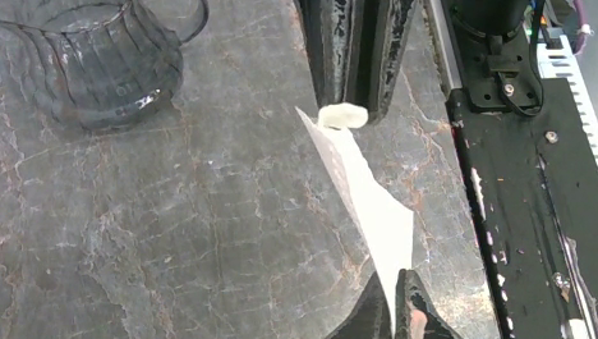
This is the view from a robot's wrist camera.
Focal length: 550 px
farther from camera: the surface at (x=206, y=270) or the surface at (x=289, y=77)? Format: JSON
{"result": "surface at (x=289, y=77)"}
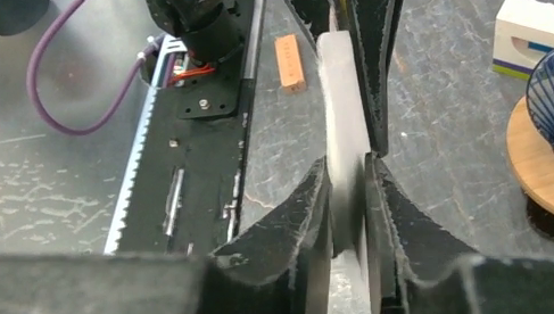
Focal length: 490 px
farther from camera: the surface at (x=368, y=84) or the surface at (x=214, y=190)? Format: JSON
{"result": "surface at (x=214, y=190)"}
